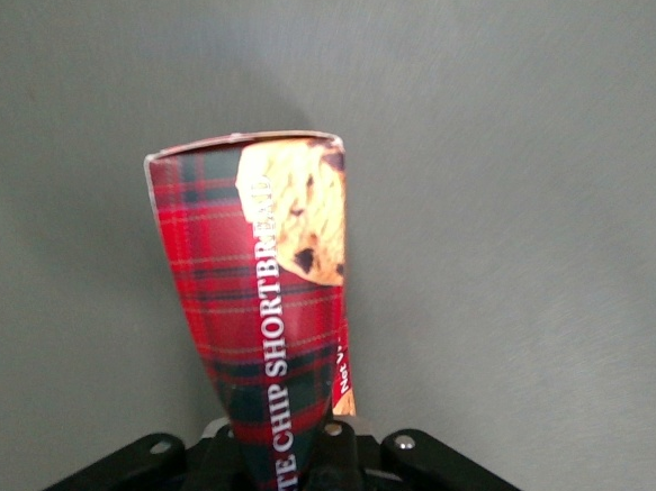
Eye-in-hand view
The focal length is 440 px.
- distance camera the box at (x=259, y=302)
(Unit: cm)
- 9.3 centimetres
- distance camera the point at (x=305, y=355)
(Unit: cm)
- 9.9 centimetres
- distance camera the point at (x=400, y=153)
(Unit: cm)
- 18.2 centimetres
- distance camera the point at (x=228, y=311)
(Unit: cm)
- 9.4 centimetres
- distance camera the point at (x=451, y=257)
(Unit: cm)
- 18.7 centimetres
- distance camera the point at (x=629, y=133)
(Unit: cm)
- 17.4 centimetres
